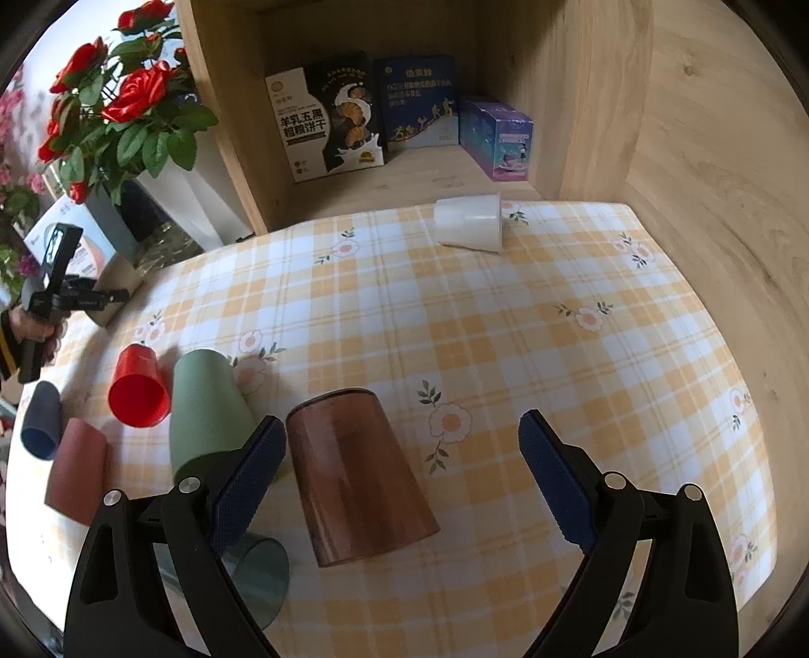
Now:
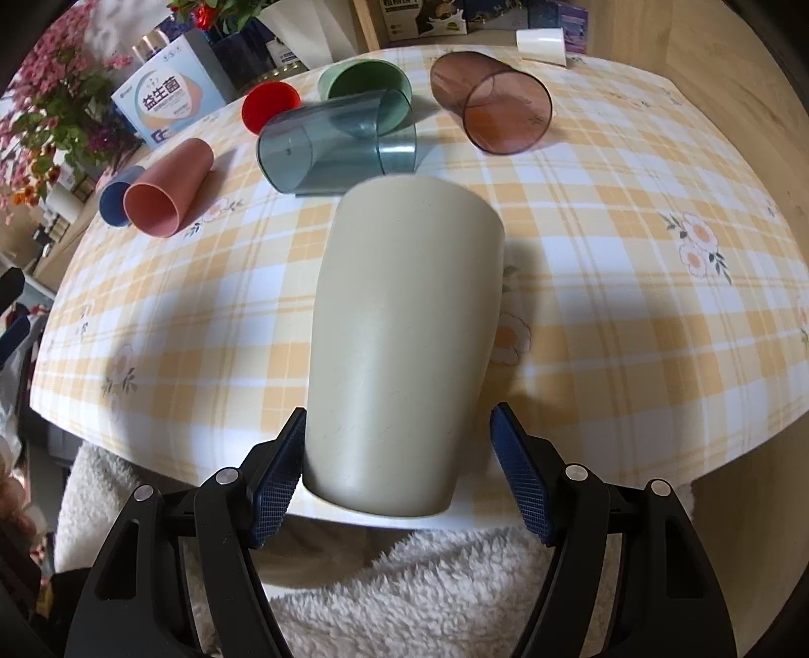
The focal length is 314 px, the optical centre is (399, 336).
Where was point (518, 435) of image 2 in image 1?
on the gripper
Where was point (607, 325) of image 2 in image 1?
out of view
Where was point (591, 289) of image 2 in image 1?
out of view
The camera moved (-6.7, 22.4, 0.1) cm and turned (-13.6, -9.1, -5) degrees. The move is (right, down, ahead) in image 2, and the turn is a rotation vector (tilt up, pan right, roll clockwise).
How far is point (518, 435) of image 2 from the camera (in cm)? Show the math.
In image 1: it moves with the camera, so can't triangulate
Estimated depth ≈ 8.9 cm
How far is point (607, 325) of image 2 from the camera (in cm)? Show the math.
In image 1: out of view, so can't triangulate
Estimated depth ≈ 13.1 cm
